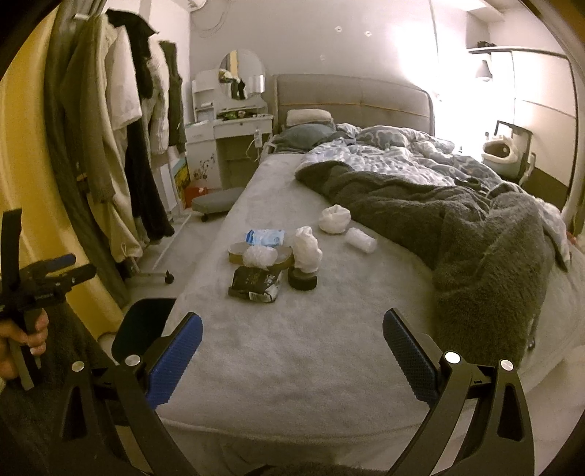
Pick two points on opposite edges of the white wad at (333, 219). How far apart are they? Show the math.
True span ≈ 6.6 cm
Opposite edges: (327, 233), (341, 206)
Span in pixels = sqrt((341 - 327)^2 + (233 - 206)^2) = 30 px
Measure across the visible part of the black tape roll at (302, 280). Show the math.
True span ≈ 4.5 cm
Opposite edges: (287, 276), (316, 285)
Span in pixels = sqrt((316 - 287)^2 + (285 - 276)^2) = 30 px
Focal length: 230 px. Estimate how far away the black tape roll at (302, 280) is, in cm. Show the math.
Depth = focal length * true span / span in pixels = 230 * 4.5 / 30 = 34.5 cm
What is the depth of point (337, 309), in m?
0.296
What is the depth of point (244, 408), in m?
0.183
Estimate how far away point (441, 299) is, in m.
0.225
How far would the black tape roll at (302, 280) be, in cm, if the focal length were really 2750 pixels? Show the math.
Depth = focal length * true span / span in pixels = 2750 * 4.5 / 30 = 412.5 cm
